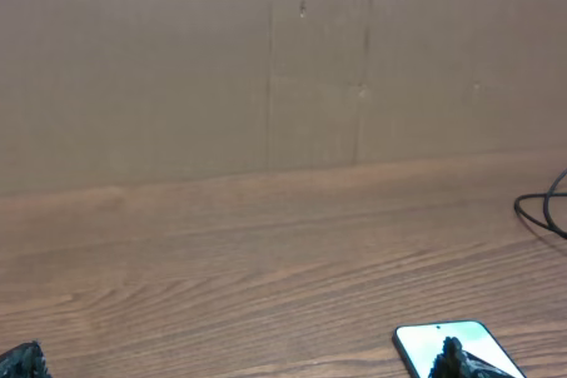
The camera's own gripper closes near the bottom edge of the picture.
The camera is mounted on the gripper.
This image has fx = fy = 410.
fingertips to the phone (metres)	0.266
